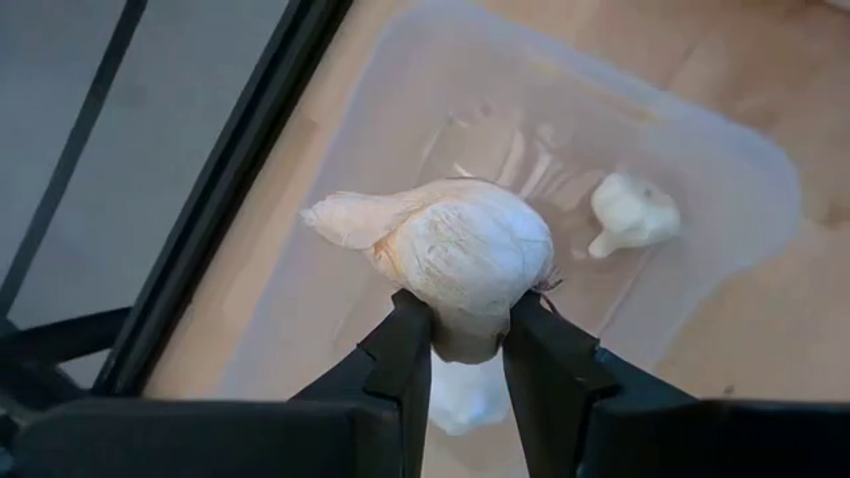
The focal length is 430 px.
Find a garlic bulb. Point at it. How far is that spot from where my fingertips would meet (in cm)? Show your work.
Where the fingertips would meet: pixel (468, 318), depth ≈ 11.0 cm
Garlic bulb: pixel (449, 237), depth ≈ 9.4 cm
Forward = object depth − fingertip depth = 9.4 − 11.0 = -1.6 cm
Right of the fingertips ≈ -0.5 cm
Down from the fingertips ≈ -2.0 cm
Total distance = √(forward² + right² + down²) = √((-1.6)² + (-0.5)² + (-2.0)²) = 2.6 cm
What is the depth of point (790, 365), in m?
0.188
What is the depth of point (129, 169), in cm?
121.5
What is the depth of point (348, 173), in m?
0.232
